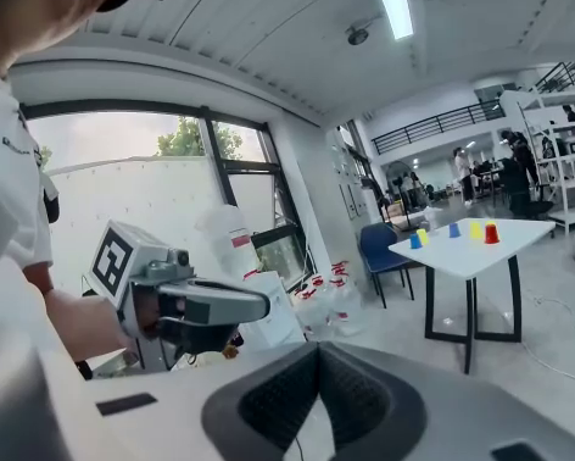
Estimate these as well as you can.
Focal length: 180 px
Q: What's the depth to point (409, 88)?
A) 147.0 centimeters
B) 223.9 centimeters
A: B)
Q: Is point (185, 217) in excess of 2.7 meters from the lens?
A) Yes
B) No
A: B)
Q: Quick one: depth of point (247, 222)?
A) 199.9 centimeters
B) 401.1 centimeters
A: A)
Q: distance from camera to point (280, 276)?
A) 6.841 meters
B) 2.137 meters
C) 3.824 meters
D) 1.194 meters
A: B)
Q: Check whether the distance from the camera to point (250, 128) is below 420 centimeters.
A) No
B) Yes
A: B)
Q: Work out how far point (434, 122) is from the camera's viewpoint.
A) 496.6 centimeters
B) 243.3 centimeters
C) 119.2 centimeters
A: A)
